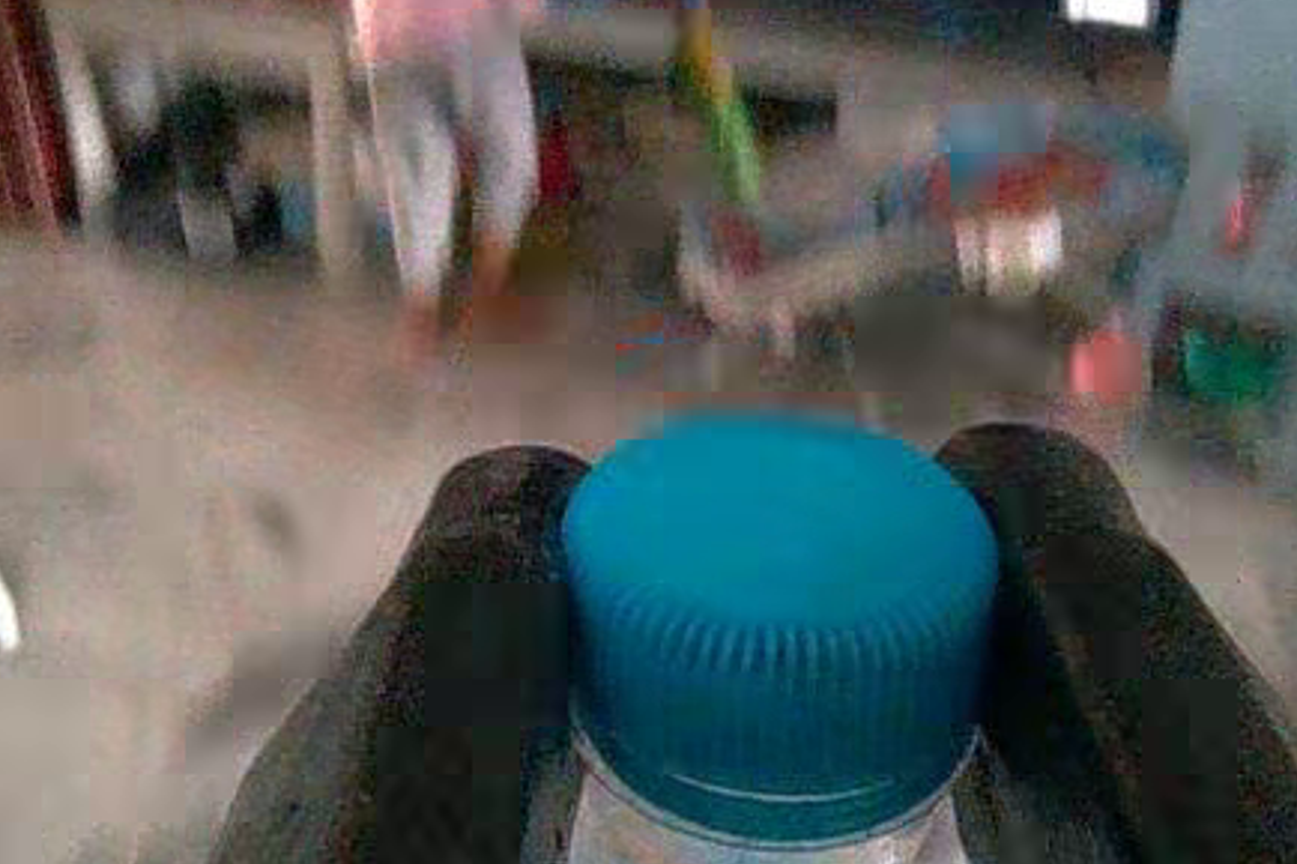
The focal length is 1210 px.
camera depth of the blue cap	7.4 centimeters
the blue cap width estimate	2.4 centimeters
